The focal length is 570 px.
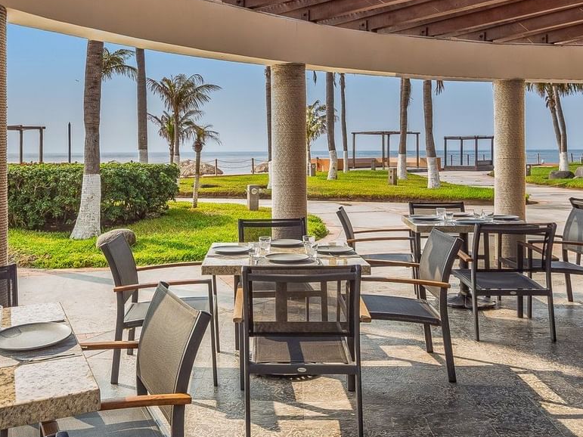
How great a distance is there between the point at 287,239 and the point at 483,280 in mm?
1459

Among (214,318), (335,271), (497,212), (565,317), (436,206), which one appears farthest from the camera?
(497,212)

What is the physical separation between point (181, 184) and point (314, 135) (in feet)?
32.9

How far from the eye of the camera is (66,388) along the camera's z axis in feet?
5.42

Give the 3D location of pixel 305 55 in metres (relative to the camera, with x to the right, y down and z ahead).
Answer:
(0.14, -1.77, 6.13)

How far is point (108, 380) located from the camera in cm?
354

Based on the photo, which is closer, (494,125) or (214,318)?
(214,318)

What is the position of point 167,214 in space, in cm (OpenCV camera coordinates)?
(-254, -9, 1155)

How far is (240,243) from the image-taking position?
4177mm

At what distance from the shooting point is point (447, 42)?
723cm

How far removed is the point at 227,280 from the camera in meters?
6.55

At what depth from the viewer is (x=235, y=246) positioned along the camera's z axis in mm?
3883

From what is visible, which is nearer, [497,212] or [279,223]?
[279,223]

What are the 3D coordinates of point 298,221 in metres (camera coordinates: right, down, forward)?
(0.04, 0.01, 4.69)

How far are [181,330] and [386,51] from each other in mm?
5555

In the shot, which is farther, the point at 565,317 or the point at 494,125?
the point at 494,125

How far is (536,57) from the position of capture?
7.56 meters

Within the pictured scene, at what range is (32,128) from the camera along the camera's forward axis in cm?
1649

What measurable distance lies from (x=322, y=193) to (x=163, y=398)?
1475 centimetres

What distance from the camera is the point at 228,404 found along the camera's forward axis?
333 cm

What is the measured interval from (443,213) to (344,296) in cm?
245

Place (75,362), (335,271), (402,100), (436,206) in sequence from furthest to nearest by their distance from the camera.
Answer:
(402,100) > (436,206) > (335,271) > (75,362)

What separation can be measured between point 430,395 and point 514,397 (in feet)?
1.53
